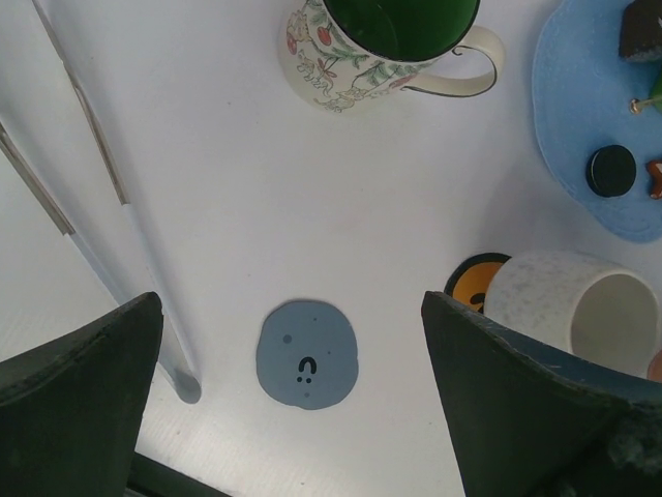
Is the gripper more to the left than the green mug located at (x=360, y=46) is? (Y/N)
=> Y
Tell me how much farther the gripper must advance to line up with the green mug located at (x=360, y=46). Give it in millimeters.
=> 160 millimeters
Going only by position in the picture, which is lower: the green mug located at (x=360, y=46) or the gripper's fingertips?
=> the gripper's fingertips
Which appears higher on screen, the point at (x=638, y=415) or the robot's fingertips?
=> the robot's fingertips
